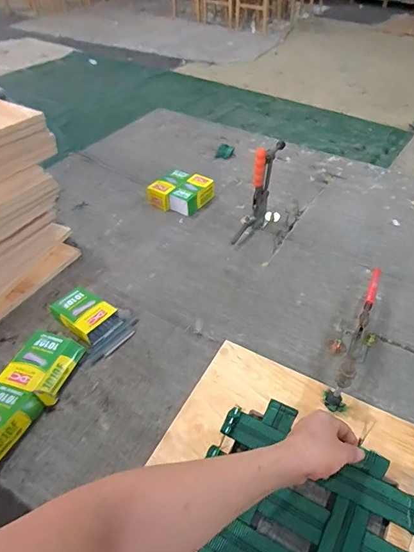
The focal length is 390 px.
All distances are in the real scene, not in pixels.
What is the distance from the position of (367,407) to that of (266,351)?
19.7 cm

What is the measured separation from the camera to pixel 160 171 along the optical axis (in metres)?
1.23

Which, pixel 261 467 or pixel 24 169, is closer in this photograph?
pixel 261 467

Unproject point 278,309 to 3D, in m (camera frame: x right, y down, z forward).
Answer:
(0.148, 0.068, 0.794)

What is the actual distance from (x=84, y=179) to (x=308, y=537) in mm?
1035

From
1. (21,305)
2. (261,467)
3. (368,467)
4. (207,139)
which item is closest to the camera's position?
(261,467)

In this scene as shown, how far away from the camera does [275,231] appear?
0.98 meters

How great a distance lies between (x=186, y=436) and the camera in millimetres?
604

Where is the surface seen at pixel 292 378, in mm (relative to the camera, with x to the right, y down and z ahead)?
(150, 179, 673)

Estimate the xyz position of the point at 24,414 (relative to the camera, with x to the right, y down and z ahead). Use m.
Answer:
(-0.283, 0.216, 0.639)

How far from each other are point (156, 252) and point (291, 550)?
646 mm

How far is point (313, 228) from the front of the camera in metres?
0.99

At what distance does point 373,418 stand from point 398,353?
163 millimetres

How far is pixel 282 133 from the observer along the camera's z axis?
2585 millimetres

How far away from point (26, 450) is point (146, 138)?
3.420 ft

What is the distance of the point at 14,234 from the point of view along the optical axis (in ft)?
2.62

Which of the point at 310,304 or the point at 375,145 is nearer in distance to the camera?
the point at 310,304

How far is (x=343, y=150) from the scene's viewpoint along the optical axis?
2409 mm

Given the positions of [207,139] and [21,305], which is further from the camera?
[207,139]

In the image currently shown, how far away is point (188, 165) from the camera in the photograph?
1241 mm

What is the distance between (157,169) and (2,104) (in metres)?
0.52

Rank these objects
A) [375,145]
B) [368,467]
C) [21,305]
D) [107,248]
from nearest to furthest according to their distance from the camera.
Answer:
[368,467] → [21,305] → [107,248] → [375,145]

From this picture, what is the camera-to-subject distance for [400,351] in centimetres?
71.6
